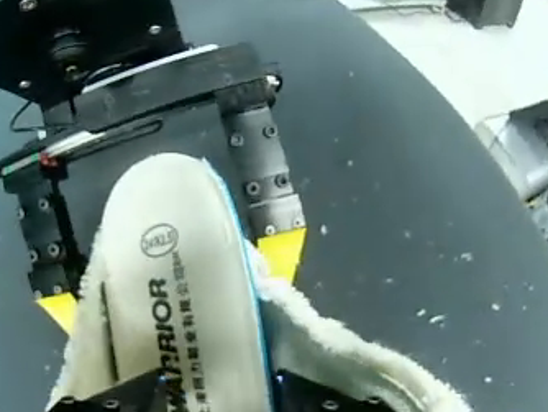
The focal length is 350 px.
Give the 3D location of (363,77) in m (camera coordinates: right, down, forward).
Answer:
(0.067, -0.094, 0.238)

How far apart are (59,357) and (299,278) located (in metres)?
0.135

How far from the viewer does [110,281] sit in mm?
117

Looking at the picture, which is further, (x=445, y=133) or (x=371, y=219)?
(x=445, y=133)

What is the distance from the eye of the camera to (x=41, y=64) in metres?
0.090

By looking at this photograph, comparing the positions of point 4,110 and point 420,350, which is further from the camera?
point 4,110

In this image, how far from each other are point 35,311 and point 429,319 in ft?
0.709

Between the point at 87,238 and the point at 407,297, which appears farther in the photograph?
the point at 87,238

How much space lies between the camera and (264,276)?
0.124 m

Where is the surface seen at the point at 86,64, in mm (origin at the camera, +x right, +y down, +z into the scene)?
(-64, -53, 103)

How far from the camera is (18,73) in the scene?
0.287ft

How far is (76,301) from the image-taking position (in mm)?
122

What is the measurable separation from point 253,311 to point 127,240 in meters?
0.054

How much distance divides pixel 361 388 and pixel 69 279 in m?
0.119

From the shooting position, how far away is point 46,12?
70 millimetres

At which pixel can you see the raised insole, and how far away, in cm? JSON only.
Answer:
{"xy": [179, 338], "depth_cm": 10.7}

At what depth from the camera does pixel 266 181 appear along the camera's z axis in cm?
13.3

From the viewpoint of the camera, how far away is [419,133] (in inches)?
8.27
